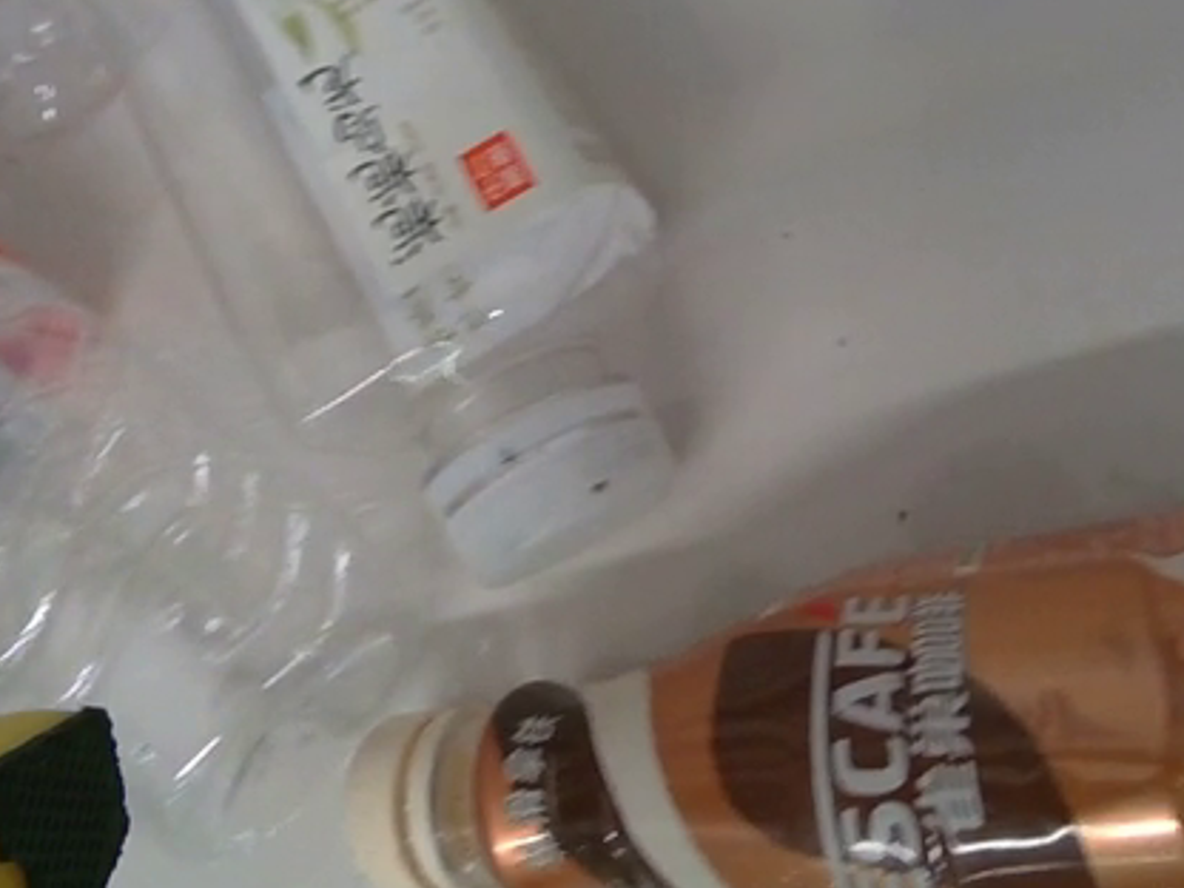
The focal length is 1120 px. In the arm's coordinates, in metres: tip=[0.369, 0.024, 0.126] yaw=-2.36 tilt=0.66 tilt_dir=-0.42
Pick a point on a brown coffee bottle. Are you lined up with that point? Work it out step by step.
Brown coffee bottle: pixel (880, 781)
Spot straight below the gripper: (783, 678)
Gap right in the picture ≈ 0.013 m
Gap up in the picture ≈ -0.012 m
Picture right, in the arm's axes = (cos(yaw), sin(yaw)) = (cos(-2.36), sin(-2.36)) = (-0.710, -0.704)
Picture up, in the arm's axes = (-sin(yaw), cos(yaw)) = (0.704, -0.710)
Move = gap right × picture right + gap up × picture up = 0.013 × (-0.710, -0.704) + (-0.012) × (0.704, -0.710) = (-0.018, -0.001) m
New position = tip + move = (0.369, 0.024) + (-0.018, -0.001) = (0.351, 0.023) m
Distance to move = √((-0.018)² + (-0.001)²) = 0.018 m
Lined up (within 0.02 m)? 0.018 < 0.02, so yes
